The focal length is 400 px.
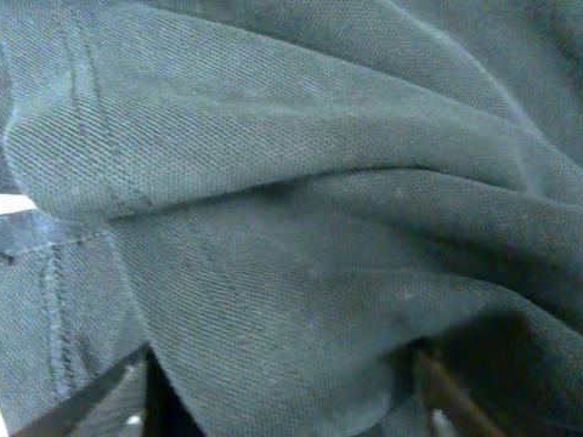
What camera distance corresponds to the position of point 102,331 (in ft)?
0.321

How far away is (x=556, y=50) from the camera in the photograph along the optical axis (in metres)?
0.120

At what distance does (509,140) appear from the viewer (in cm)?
10.7

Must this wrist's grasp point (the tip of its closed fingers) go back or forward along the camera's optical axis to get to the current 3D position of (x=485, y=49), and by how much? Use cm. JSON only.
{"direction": "forward", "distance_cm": 2.5}

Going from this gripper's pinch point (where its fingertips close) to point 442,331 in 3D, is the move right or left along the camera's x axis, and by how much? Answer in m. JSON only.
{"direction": "right", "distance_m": 0.036}

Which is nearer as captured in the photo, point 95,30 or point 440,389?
point 440,389

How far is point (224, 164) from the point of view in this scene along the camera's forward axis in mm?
88

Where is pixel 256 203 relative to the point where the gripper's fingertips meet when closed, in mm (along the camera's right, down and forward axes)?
(-8, -38, 3)

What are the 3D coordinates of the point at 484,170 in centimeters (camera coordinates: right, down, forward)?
(5.0, -1.3, 10.2)

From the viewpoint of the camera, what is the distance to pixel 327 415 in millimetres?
83

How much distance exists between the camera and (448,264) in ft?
0.326

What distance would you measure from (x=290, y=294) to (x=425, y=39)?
8.2 cm

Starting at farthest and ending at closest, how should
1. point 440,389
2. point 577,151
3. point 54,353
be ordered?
point 577,151, point 54,353, point 440,389

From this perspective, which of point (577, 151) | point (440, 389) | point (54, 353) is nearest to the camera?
point (440, 389)

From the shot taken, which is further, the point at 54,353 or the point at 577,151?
the point at 577,151

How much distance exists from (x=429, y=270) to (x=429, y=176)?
23 millimetres

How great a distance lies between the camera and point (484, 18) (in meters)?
0.122

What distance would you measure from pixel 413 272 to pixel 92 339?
0.081m

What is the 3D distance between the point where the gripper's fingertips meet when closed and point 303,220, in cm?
3.4

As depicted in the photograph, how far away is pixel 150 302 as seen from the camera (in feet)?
0.278

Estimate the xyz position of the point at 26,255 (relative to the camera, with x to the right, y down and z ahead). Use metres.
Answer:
(-0.068, 0.009, 0.100)

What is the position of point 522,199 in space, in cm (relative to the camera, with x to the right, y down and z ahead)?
(5.8, -0.5, 9.7)

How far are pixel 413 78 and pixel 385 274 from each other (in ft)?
0.189

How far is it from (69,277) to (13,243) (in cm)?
1.7

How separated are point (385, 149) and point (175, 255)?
56mm

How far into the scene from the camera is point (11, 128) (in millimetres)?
88
